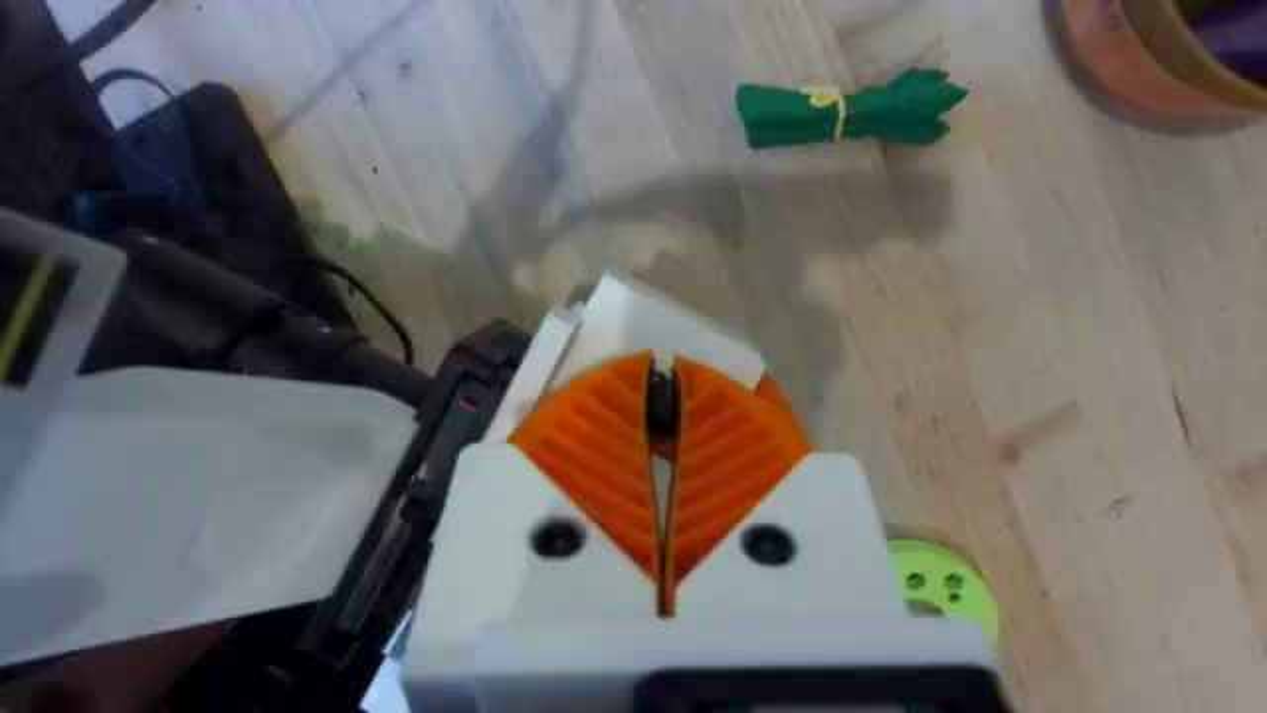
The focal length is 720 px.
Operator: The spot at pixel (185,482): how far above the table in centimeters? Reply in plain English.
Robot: It's 24.3 cm up.
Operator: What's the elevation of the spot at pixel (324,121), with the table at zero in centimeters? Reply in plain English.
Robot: Its height is 0.0 cm.
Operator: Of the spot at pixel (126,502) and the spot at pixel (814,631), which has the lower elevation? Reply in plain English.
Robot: The spot at pixel (126,502) is lower.
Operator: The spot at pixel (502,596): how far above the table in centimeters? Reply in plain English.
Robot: Its height is 29.1 cm.
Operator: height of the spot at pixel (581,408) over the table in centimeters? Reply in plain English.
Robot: It's 25.1 cm up.
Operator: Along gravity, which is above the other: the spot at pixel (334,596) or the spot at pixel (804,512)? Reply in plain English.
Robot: It's the spot at pixel (804,512).
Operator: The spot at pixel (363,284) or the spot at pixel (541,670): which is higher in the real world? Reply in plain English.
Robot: The spot at pixel (541,670) is higher.
